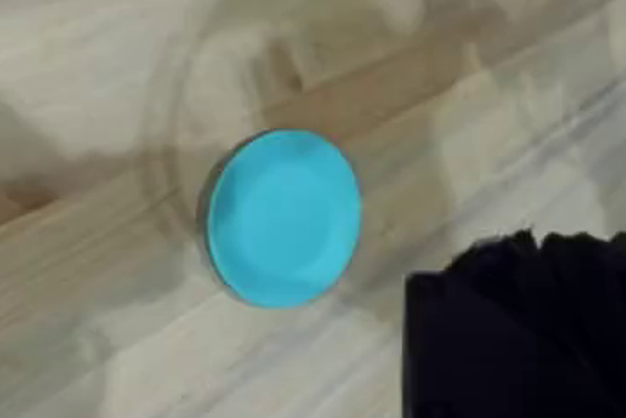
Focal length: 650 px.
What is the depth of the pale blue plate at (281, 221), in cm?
41.7
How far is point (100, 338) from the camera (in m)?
0.35
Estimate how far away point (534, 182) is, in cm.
60.4
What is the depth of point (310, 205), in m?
0.43
